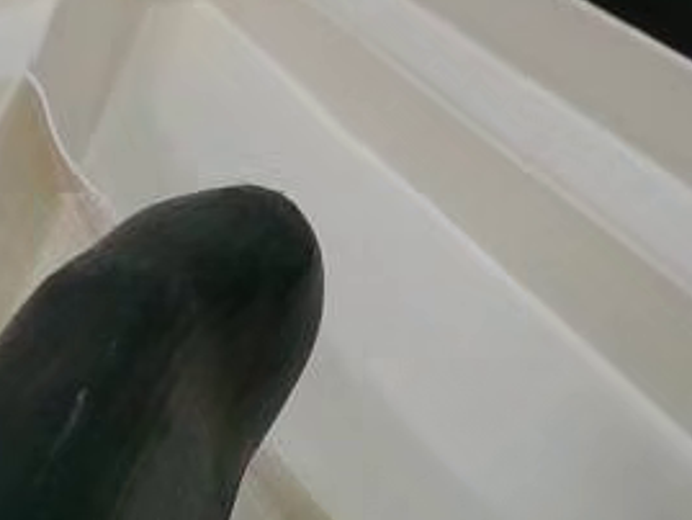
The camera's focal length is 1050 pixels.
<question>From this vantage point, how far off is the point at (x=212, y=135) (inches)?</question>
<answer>11.0in</answer>
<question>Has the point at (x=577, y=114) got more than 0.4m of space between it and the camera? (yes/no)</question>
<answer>No</answer>
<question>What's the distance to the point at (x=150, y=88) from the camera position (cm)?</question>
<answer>30.1cm</answer>
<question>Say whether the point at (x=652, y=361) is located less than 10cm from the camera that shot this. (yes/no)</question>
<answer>No</answer>
